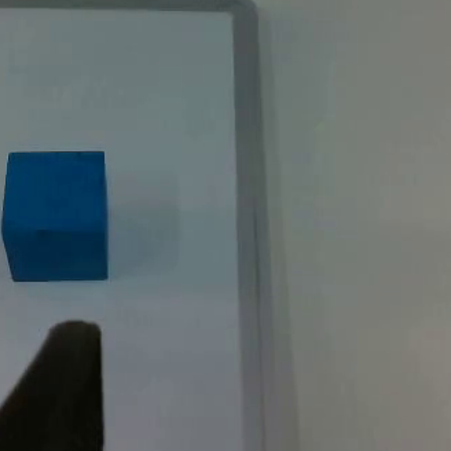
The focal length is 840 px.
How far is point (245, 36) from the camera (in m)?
0.538
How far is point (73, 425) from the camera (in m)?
0.088
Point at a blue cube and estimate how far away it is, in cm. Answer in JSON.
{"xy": [52, 226], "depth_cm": 39.0}
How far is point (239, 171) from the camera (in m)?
0.472
